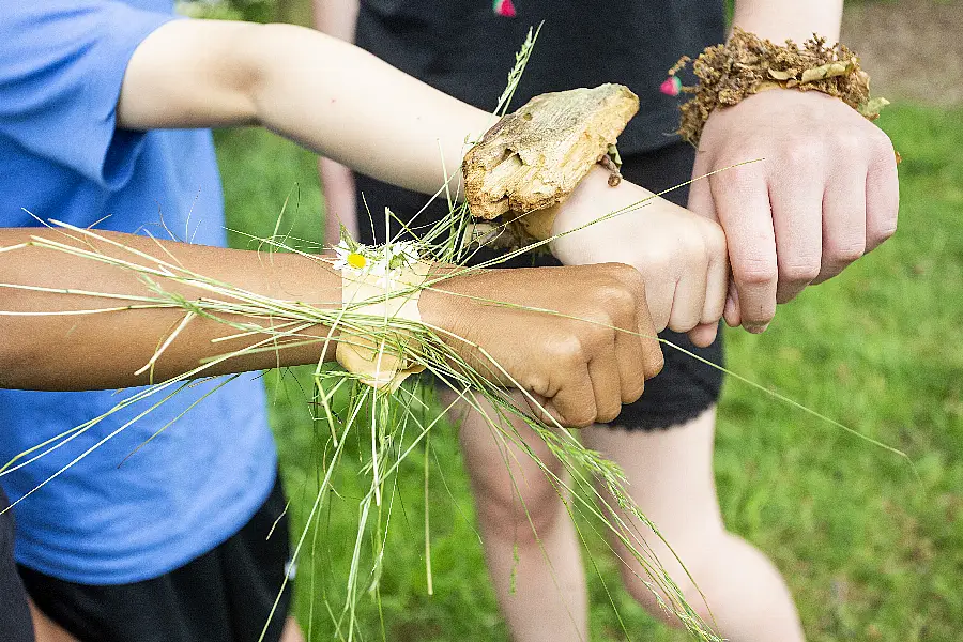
### how long is the bark piece actually, not in the image
Measure in mm. Digits only.
71

### Of the black shorts located at (681, 367) and the bark piece, which is a longer way from the camera?
black shorts

